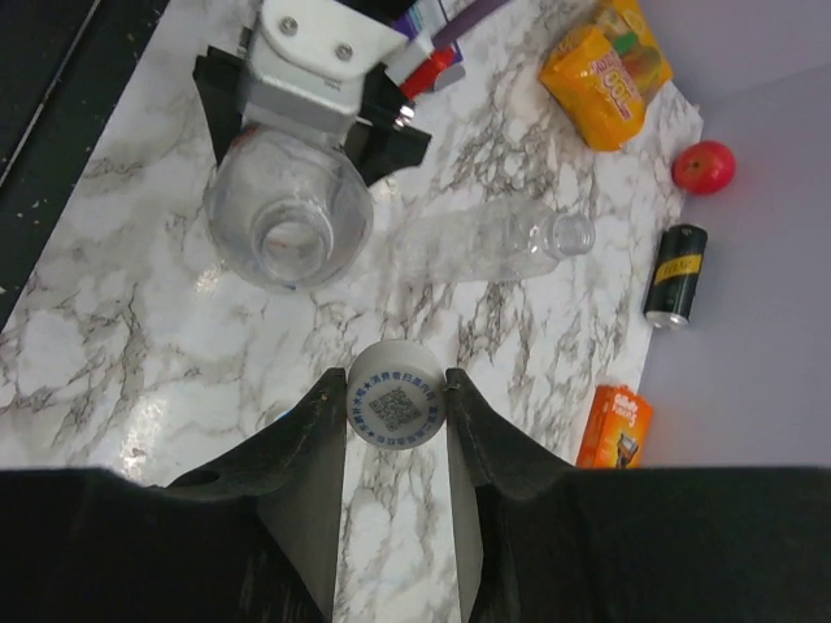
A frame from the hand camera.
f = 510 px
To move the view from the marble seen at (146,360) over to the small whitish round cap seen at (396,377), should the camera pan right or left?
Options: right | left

right

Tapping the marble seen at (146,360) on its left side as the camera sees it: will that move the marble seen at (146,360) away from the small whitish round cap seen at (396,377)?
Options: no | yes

no

